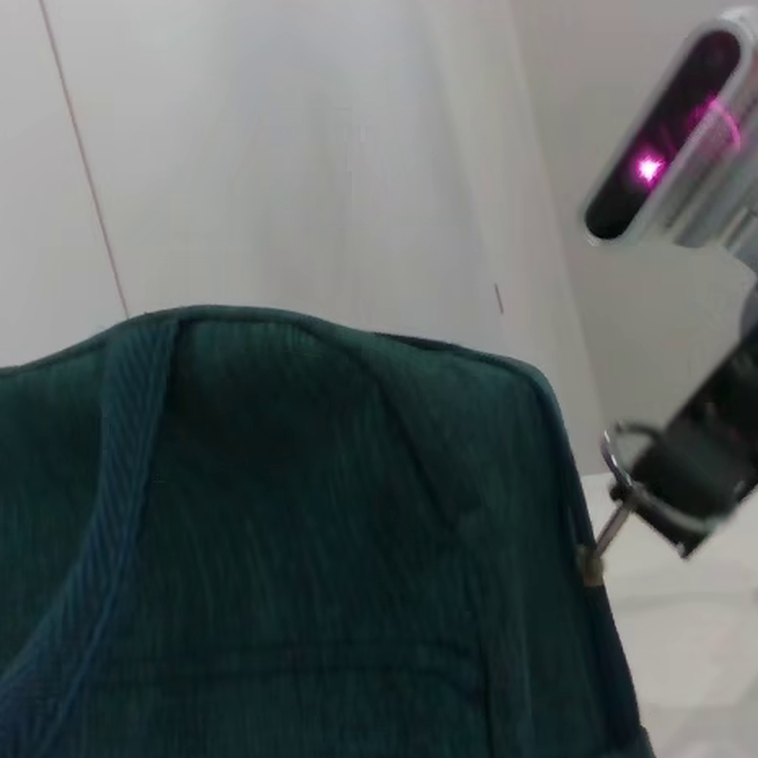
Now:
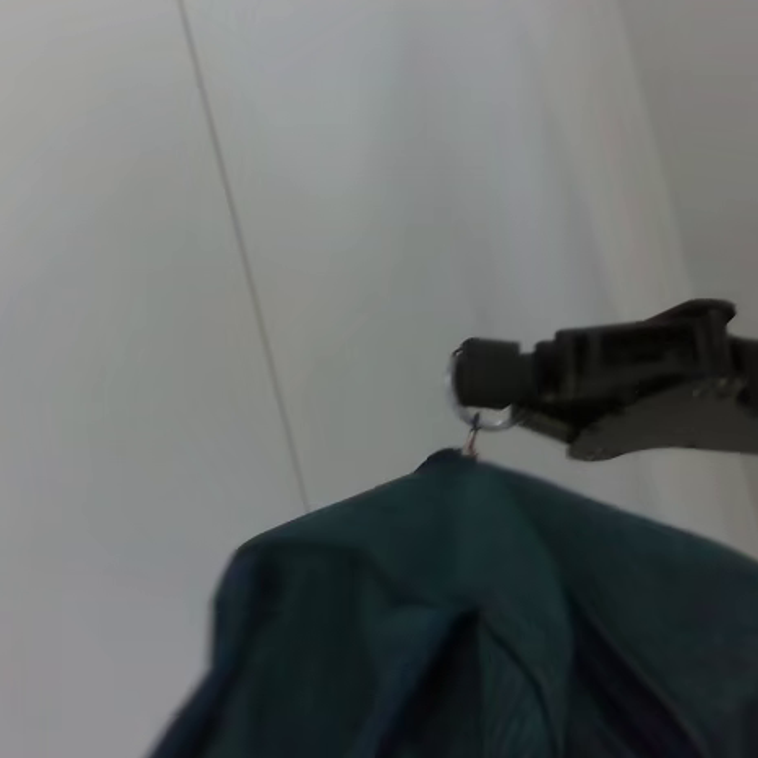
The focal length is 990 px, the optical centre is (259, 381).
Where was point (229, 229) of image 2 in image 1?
[54, 70]
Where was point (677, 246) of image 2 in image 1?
[531, 116]
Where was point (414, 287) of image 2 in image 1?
[264, 146]
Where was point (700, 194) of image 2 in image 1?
[555, 63]
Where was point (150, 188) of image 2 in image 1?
out of view
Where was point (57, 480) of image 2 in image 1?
out of view
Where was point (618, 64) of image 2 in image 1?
out of view
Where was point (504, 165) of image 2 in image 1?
[359, 21]
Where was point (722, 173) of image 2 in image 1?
[577, 41]
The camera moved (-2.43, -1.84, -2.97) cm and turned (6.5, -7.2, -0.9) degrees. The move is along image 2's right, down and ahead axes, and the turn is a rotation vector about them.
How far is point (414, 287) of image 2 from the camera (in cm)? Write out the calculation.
In image 1: (264, 146)
Lens distortion: small
Without the rotation = (264, 146) rotated by (-6.5, 7.2, 0.9) degrees = (391, 262)
Parallax in y = 262 - 287 = -25 px
Pixels from centre = 262 - 381 = -119 px
Depth = (focal length * move down - pixels from centre * move ahead) / parallax = (990 * (-1.84) - (-119) * (-2.97)) / (-25) = (-1821.6 - 353.43) / (-25) = -2175.03 / (-25) = 87.0 cm
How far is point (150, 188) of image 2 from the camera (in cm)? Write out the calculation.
In image 1: out of view, so can't triangulate
Depth by eye ~ 65.0 cm
